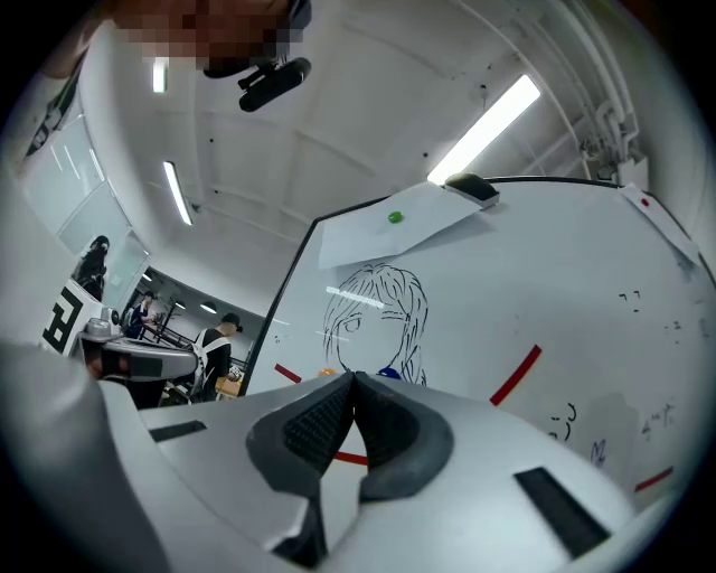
How far off is the spot at (267,387) from the spot at (255,288) in m? Answer in JSON.
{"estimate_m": 4.599}
Please identify which of the spot at (255,288) and the spot at (290,318) is nearest the camera. Answer in JSON.
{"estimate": "spot at (290,318)"}
Which object, the spot at (427,222) or the spot at (371,228), has more distance to the camera? Answer in JSON.
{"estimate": "spot at (371,228)"}
How far away does the spot at (463,229) sit from the point where this was shot in m? Answer in JSON.
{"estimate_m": 0.253}
Let me know the depth of the spot at (436,263). Report lengths in m. Answer in JSON.
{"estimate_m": 0.239}
the depth at the spot at (267,387) in m? Answer in JSON.
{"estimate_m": 0.232}
